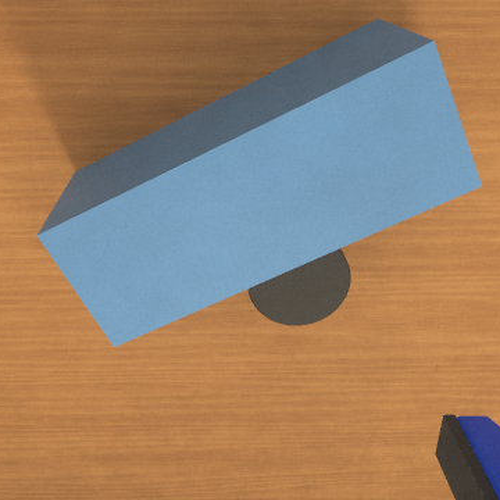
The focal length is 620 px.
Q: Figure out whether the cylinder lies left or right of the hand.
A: Right
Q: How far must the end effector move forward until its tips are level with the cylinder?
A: 14.8 centimetres
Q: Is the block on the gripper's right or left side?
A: Right
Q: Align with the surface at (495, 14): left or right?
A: Right
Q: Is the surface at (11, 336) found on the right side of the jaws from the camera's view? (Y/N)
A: N
